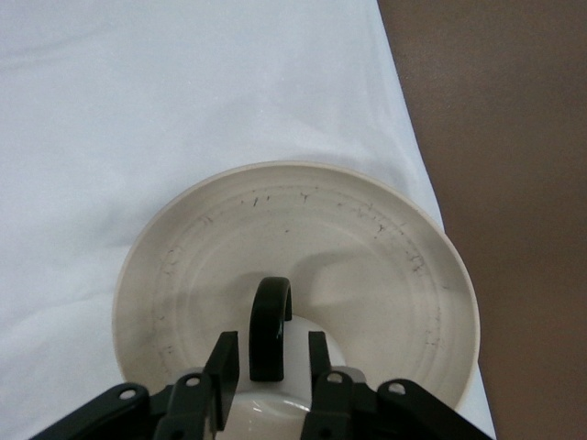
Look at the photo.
Please, the length of the dark handle?
2.2 inches
Planning a pinch grasp on the dark handle: how wide is it?
0.6 inches
Who's closer to the camera, the dark handle or the plate?
the dark handle
